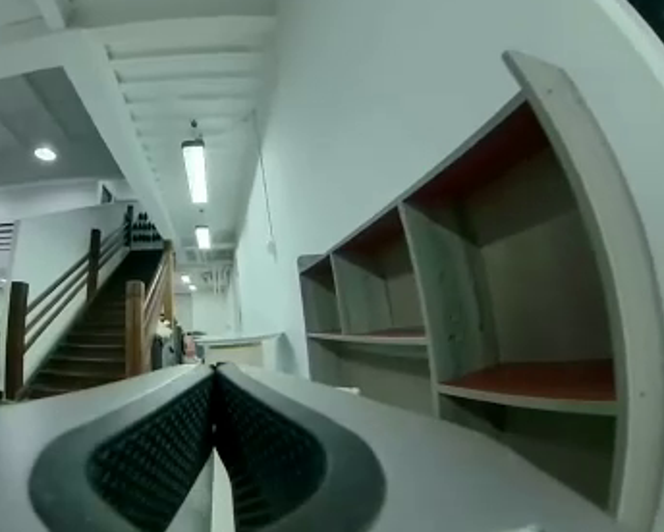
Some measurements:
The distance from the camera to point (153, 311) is 3065 mm.
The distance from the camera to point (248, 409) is 89 mm.
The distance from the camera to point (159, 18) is 1059 mm.
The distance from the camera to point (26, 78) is 1788 mm.
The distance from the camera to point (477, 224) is 499 mm.
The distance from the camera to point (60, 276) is 2840 mm.
